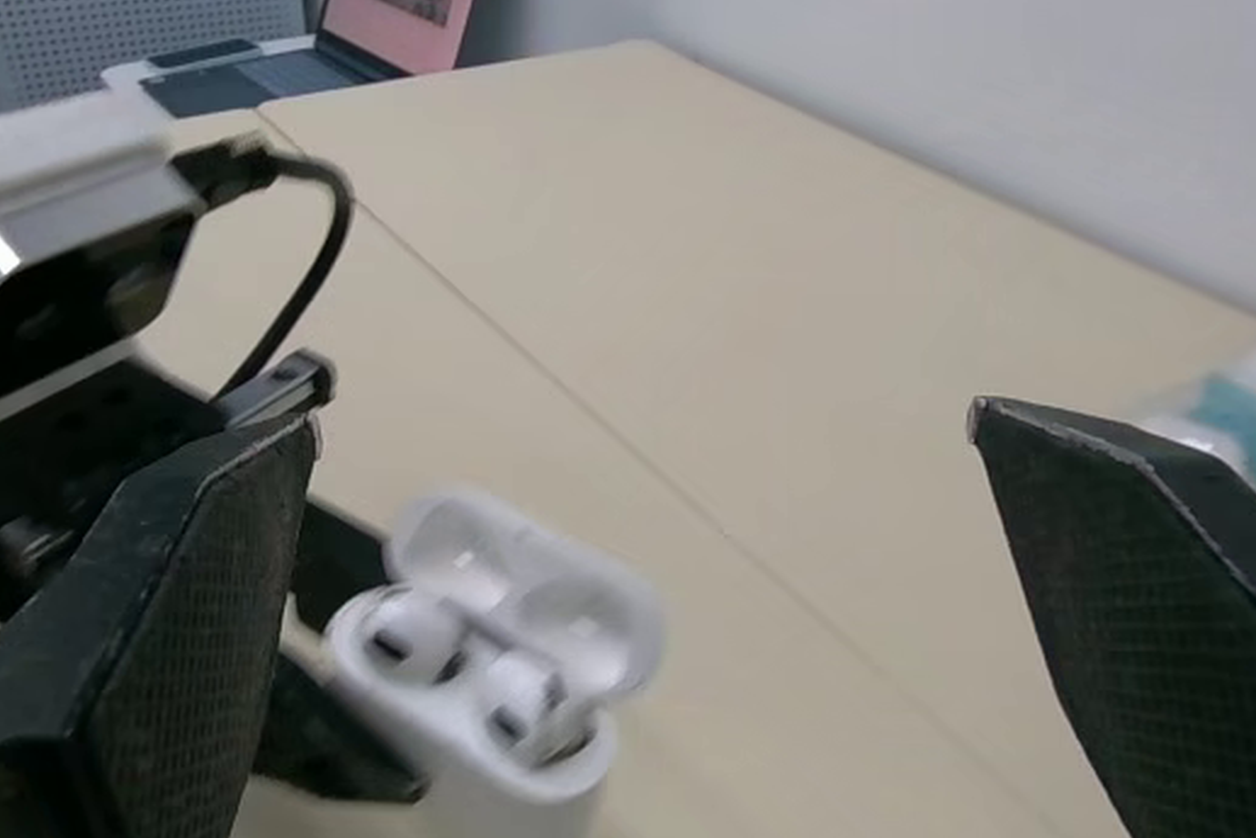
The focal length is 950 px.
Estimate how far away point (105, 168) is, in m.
0.160
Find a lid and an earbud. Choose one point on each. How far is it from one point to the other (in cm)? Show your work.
Lid: pixel (545, 589), depth: about 18.7 cm
Earbud: pixel (414, 632), depth: about 17.9 cm
Gap across the image: about 2.6 cm
Depth gap = 18.7 - 17.9 = 0.8 cm
Total distance = sqrt(gap across the image^2 + depth gap^2) = sqrt(2.6^2 + 0.8^2) = 2.7 cm
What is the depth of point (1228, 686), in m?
0.064
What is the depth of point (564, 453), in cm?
40.8
